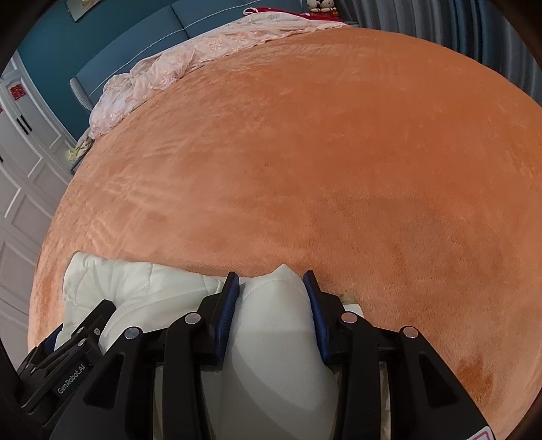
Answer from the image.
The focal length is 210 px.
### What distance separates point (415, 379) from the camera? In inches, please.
~1.6 inches

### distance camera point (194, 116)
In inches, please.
~13.3 inches

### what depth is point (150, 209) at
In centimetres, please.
~21.8 centimetres

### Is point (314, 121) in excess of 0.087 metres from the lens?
Yes

